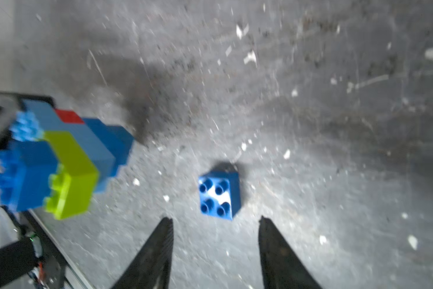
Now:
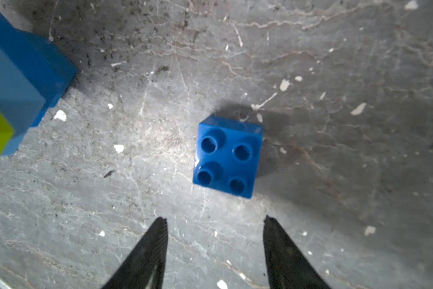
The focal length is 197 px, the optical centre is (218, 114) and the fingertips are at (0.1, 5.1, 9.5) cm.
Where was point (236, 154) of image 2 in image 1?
[215, 191]
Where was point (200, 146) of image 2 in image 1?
[199, 189]
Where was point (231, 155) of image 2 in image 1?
[214, 192]
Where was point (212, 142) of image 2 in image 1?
[204, 186]
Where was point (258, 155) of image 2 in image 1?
[227, 190]
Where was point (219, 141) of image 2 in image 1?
[207, 185]
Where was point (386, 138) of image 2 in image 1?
[308, 170]
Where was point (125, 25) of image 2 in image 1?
[162, 127]
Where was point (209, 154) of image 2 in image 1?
[204, 194]
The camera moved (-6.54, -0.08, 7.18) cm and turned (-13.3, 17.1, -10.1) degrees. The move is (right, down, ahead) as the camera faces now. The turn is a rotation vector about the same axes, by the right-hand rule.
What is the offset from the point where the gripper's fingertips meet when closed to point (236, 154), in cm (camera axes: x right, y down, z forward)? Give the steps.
In image 1: (215, 191)
Lens distortion: small
With the camera's turn undone = (215, 191) rotated by (13.3, -17.1, 10.1) degrees = (146, 138)
Disparity in x = 146 - 236 = -90 px
Pixels from centre = 146 - 218 = -72 px
Depth = (focal length * move right - pixels from centre * move ahead) / disparity = (197 * (-6.54) - (-72) * 7.18) / (-90) = (-1288.38 - (-516.96)) / (-90) = -771.42 / (-90) = 8.6 cm
Right of the camera = (x - centre x) * depth / focal length = (236 - 218) * 8.6 / 197 = 0.8 cm
Down from the camera = (y - centre y) * depth / focal length = (154 - 114) * 8.6 / 197 = 1.7 cm
Offset = (right, down, depth) - fingertips = (0.8, 1.7, 8.6) - (0.1, 5.1, 9.5) = (0.7, -3.4, -0.9) cm
Between the fingers? no
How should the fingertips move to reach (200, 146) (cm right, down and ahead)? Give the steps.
In image 1: (199, 189)
Lens distortion: small
With the camera's turn undone = (199, 189) rotated by (13.3, -17.1, 10.1) degrees = (129, 134)
Disparity in x = 129 - 200 = -71 px
Pixels from centre = 129 - 218 = -89 px
Depth = (focal length * move right - pixels from centre * move ahead) / disparity = (197 * (-6.54) - (-89) * 7.18) / (-71) = (-1288.38 - (-639.02)) / (-71) = -649.36 / (-71) = 9.1 cm
Right of the camera = (x - centre x) * depth / focal length = (200 - 218) * 9.1 / 197 = -0.8 cm
Down from the camera = (y - centre y) * depth / focal length = (146 - 114) * 9.1 / 197 = 1.5 cm
Offset = (right, down, depth) - fingertips = (-0.8, 1.5, 9.1) - (0.1, 5.1, 9.5) = (-0.9, -3.6, -0.4) cm
Between the fingers? no
